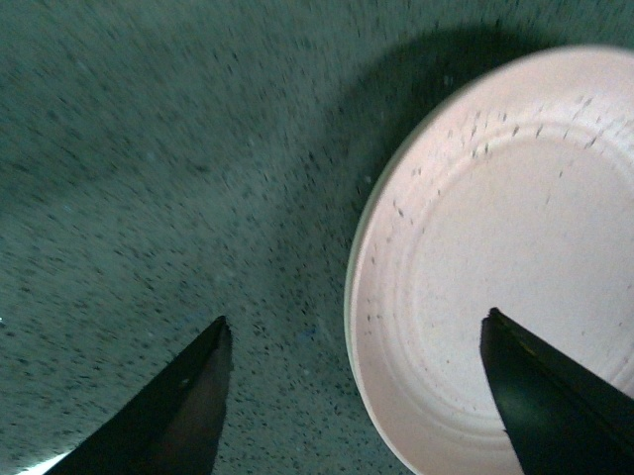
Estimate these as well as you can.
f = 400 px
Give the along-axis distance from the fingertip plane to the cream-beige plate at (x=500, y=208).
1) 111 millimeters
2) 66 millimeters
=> 1
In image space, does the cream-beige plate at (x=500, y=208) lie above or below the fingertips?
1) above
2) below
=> 1
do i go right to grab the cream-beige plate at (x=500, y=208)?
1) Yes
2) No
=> 1
